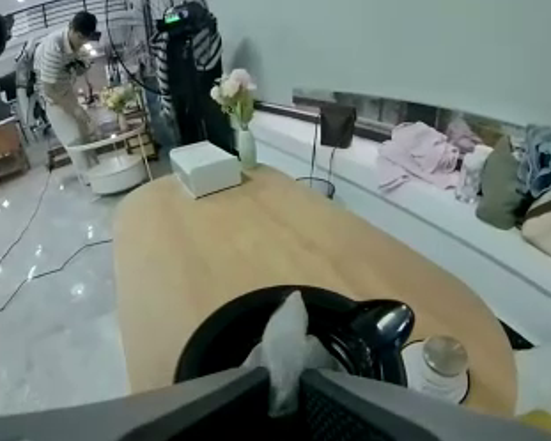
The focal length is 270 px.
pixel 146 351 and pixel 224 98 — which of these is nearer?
pixel 146 351

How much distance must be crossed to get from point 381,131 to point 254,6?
134.1cm

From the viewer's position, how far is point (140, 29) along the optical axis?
6.12 meters

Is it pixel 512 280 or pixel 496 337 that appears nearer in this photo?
pixel 496 337

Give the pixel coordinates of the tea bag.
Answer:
(284, 332)

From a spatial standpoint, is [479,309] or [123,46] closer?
[479,309]

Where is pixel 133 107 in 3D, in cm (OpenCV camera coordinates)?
(-121.7, -97.7, 210.9)

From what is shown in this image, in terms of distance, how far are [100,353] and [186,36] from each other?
140.2cm

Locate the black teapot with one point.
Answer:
(204,339)

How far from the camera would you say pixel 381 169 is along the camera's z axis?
0.94m

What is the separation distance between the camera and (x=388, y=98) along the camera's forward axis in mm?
1018

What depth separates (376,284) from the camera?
0.38m

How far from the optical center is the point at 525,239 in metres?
0.51

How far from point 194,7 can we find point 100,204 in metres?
1.42

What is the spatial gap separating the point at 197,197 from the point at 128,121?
1.80m

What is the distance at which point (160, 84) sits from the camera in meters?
1.77

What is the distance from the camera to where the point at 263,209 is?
59.9 centimetres

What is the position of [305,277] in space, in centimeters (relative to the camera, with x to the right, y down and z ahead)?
(4.6, 8.8, 40.6)

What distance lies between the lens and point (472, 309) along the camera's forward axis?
1.032 feet

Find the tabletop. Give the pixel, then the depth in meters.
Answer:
(208, 236), 0.523 meters
